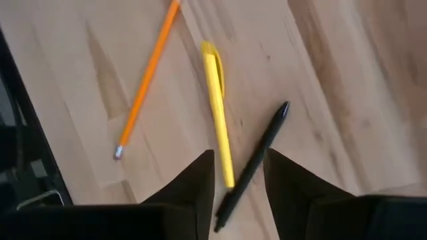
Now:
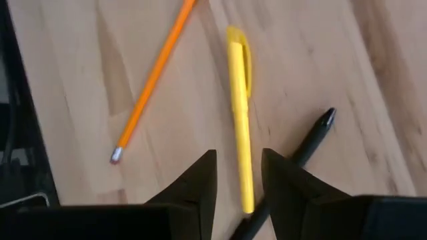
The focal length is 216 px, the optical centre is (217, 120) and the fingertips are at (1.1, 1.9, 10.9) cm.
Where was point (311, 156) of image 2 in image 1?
[274, 139]
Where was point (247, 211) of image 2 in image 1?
[229, 185]
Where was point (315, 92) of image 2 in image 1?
[274, 89]
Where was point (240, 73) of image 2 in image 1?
[215, 79]
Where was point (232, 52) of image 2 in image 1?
[207, 62]
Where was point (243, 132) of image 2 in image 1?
[221, 125]
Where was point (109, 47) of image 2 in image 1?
[103, 62]
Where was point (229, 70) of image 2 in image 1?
[206, 76]
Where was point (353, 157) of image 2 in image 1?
[304, 136]
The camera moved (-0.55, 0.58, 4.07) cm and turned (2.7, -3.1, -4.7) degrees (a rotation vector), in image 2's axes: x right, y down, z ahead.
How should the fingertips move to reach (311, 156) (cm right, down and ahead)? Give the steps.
Same point in image 1: (274, 139)
Lens distortion: small
With the camera's turn undone = (274, 139) rotated by (-2.7, 3.1, 4.7) degrees = (285, 155)
Disparity in x = 285 - 311 = -26 px
Pixels from centre = 285 - 217 = 68 px
Depth = (focal length · move right - pixels from centre · move ahead) / disparity = (216 · (-0.55) - 68 · 4.07) / (-26) = (-118.8 - 276.76) / (-26) = -395.56 / (-26) = 15.2 cm
Right of the camera = (x - centre x) · depth / focal length = (311 - 217) · 15.2 / 216 = 6.6 cm
Down from the camera = (y - centre y) · depth / focal length = (156 - 120) · 15.2 / 216 = 2.5 cm
From the fingertips = (right, down, depth) - fingertips = (6.6, 2.5, 15.2) - (1.1, 1.9, 10.9) = (5.5, 0.6, 4.3) cm
Is that point where the fingertips would close? no
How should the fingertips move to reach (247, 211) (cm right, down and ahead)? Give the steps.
Same point in image 1: (229, 185)
Lens distortion: small
With the camera's turn undone = (229, 185) rotated by (-2.7, 3.1, 4.7) degrees = (235, 198)
Disparity in y = 198 - 211 = -13 px
Pixels from centre = 198 - 120 = 78 px
Depth = (focal length · move down - pixels from centre · move ahead) / disparity = (216 · 0.58 - 78 · 4.07) / (-13) = (125.28 - 317.46) / (-13) = -192.18 / (-13) = 14.8 cm
Right of the camera = (x - centre x) · depth / focal length = (247 - 217) · 14.8 / 216 = 2.1 cm
Down from the camera = (y - centre y) · depth / focal length = (211 - 120) · 14.8 / 216 = 6.2 cm
From the fingertips = (right, down, depth) - fingertips = (2.1, 6.2, 14.8) - (1.1, 1.9, 10.9) = (1.0, 4.3, 3.9) cm
Is that point where the fingertips would close? no
